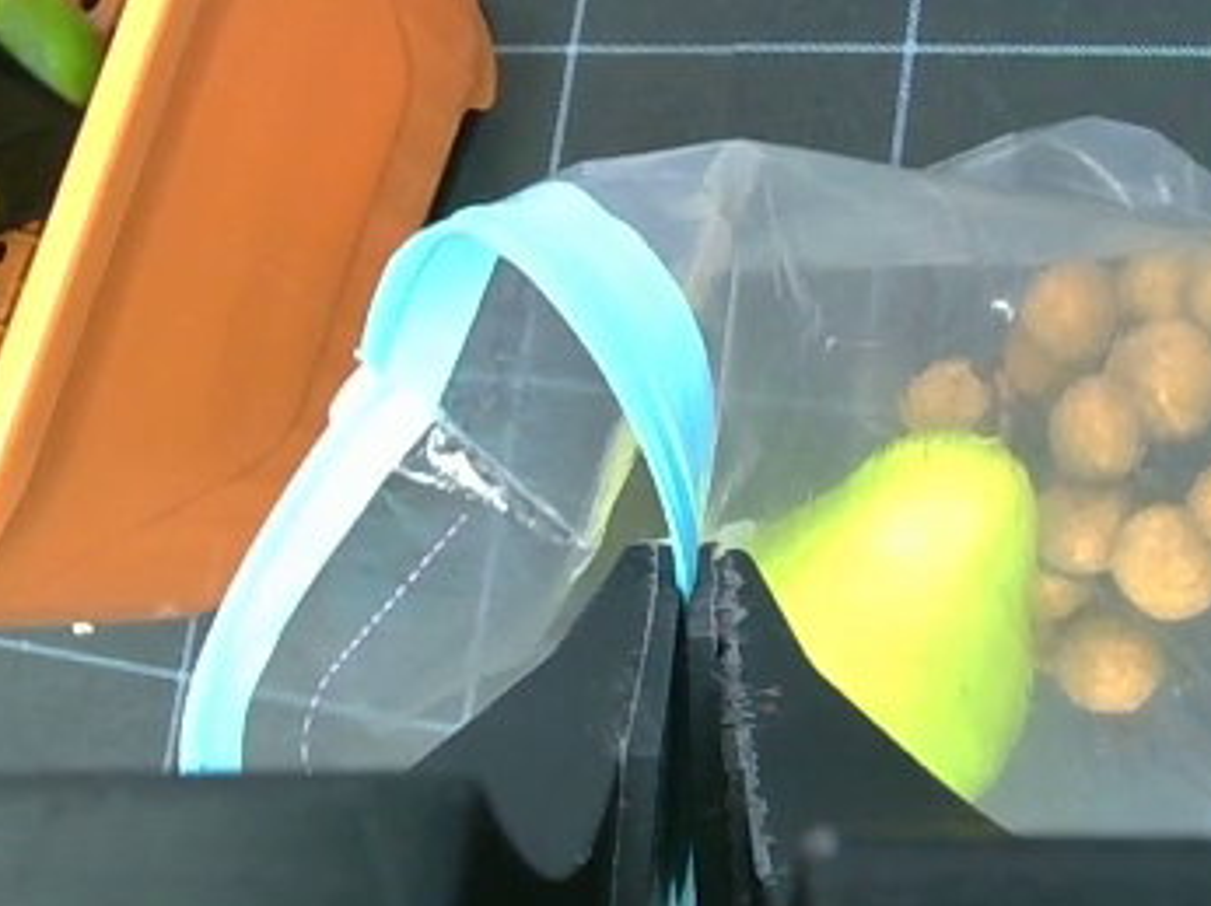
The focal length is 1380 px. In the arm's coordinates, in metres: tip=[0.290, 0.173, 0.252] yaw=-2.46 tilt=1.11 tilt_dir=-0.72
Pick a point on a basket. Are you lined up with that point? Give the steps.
Basket: at (85, 407)
Where the gripper would land, going straight down: (989, 656)
Offset right in the picture ≈ -0.177 m
Offset up in the picture ≈ 0.051 m
Picture right, in the arm's axes = (cos(yaw), sin(yaw)) = (cos(-2.46), sin(-2.46)) = (-0.777, -0.630)
Picture up, in the arm's axes = (-sin(yaw), cos(yaw)) = (0.630, -0.777)
Move = offset right · picture right + offset up · picture up = -0.177 · (-0.777, -0.630) + 0.051 · (0.630, -0.777) = (0.170, 0.072) m
Target = tip + move = (0.290, 0.173) + (0.170, 0.072) = (0.460, 0.245) m
Distance to move = √(0.170² + 0.072²) = 0.185 m
Lined up (within 0.02 m)? 0.185 ≥ 0.02, so no
